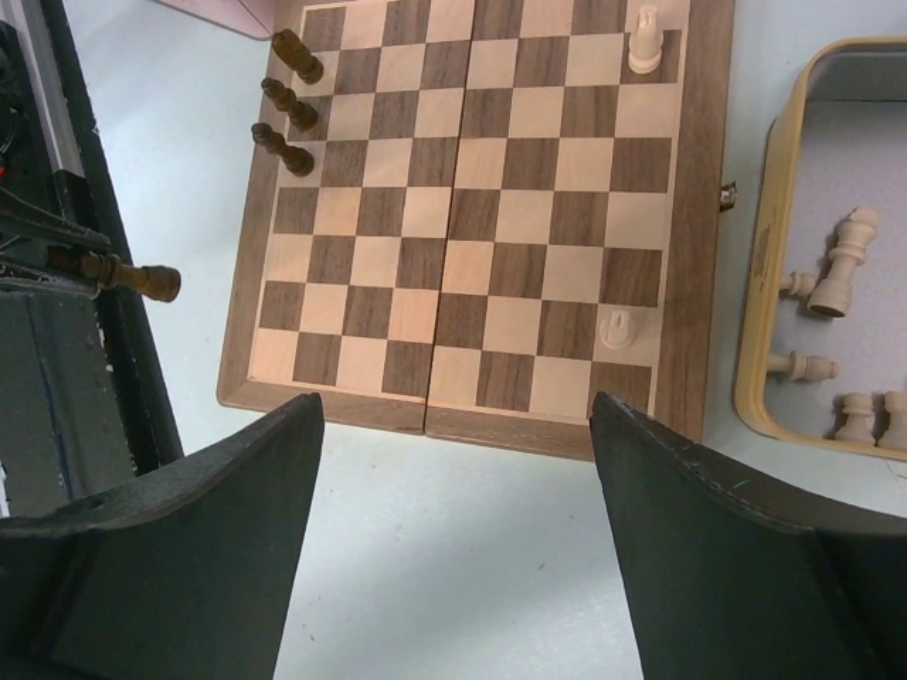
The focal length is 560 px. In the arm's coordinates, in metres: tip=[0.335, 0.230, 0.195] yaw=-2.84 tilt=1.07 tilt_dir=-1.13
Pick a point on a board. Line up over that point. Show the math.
Board: pixel (512, 187)
Spot straight below the gripper: (529, 419)
Gap right in the image ≈ -0.005 m
Gap up in the image ≈ 0.128 m
Image right, in the arm's axes = (cos(yaw), sin(yaw)) = (cos(-2.84), sin(-2.84)) = (-0.955, -0.297)
Image up, in the arm's axes = (-sin(yaw), cos(yaw)) = (0.297, -0.955)
Move = gap right · image right + gap up · image up = -0.005 · (-0.955, -0.297) + 0.128 · (0.297, -0.955) = (0.043, -0.121) m
Goal = tip + move = (0.335, 0.230) + (0.043, -0.121) = (0.378, 0.109) m
Length of the move = √(0.043² + (-0.121)²) = 0.128 m
Lined up to begin with (within 0.02 m)? 0.128 ≥ 0.02, so no
